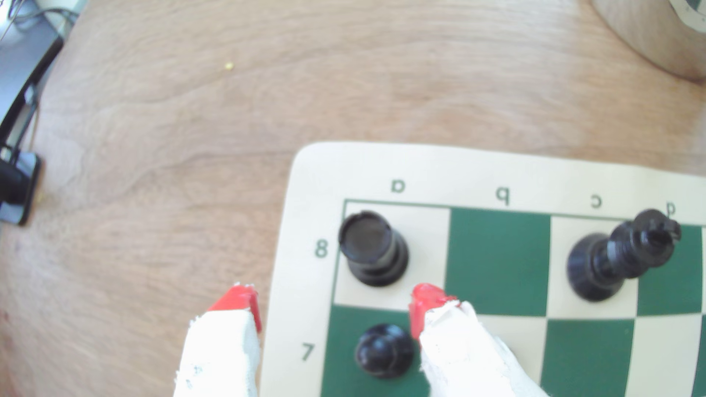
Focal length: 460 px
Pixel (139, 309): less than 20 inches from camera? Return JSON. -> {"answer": true}
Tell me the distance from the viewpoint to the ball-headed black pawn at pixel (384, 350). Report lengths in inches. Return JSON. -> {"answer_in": 5.0}
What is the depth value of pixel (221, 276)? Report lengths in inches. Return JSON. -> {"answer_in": 6.4}
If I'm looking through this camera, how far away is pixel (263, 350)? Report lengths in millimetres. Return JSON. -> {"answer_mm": 153}
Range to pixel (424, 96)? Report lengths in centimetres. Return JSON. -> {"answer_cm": 17.3}
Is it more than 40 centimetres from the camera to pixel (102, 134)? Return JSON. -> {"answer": false}
